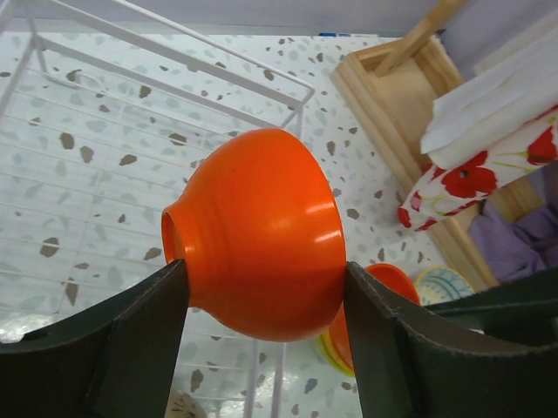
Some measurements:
which of the spot at pixel 245,224 and the spot at pixel 538,80 does the camera see from farther away
Answer: the spot at pixel 538,80
Camera-to-spot at pixel 516,98 range?
Answer: 288 millimeters
Given the spot at pixel 260,112 and the spot at pixel 43,341, return the one farther from the camera.
Answer: the spot at pixel 260,112
What's the range from the camera to the spot at pixel 367,282?
Answer: 112 millimeters
